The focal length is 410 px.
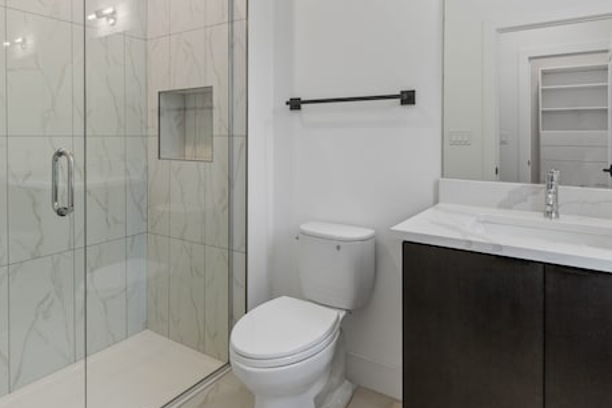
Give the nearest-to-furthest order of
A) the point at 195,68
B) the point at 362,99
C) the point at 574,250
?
the point at 574,250, the point at 362,99, the point at 195,68

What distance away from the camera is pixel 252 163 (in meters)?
2.10

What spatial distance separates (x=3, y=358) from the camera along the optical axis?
1865mm

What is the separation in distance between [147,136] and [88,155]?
31 cm

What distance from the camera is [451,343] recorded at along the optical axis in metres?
1.19

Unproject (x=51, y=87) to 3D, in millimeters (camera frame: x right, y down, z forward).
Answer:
(-1226, -563, 1918)

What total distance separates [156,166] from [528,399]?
193 cm

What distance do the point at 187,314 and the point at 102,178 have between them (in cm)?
85

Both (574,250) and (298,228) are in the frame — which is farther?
(298,228)

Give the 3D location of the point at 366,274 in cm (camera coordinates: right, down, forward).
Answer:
(26, 30, 182)

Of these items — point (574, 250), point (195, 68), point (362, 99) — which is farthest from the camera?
point (195, 68)

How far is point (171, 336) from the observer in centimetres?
229

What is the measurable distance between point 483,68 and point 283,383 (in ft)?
4.60

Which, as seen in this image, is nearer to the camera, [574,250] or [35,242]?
[574,250]

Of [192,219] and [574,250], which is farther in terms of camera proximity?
[192,219]

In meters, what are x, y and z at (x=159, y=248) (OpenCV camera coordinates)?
(-0.81, 0.24, 2.27)

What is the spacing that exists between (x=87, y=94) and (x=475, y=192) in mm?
1872

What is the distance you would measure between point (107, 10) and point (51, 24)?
28cm

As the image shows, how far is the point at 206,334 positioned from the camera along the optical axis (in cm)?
223

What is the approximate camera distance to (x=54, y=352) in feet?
6.72

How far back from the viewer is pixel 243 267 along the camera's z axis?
84.3 inches

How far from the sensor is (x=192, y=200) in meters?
2.21

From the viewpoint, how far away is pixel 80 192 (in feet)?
6.64
